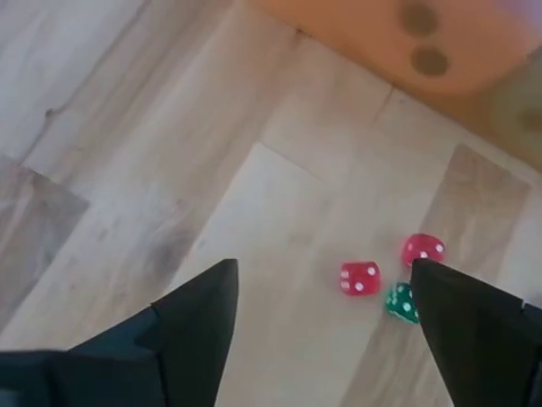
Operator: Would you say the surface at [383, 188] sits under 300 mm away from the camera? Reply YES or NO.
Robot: YES.
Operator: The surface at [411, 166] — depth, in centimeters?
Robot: About 17.5 cm.
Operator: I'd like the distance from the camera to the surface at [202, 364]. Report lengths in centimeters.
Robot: About 7.7 cm.
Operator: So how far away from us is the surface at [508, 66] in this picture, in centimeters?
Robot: About 13.5 cm.
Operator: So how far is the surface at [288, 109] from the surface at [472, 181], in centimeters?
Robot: About 9.9 cm.
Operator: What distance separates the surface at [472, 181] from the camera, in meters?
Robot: About 0.177 m.
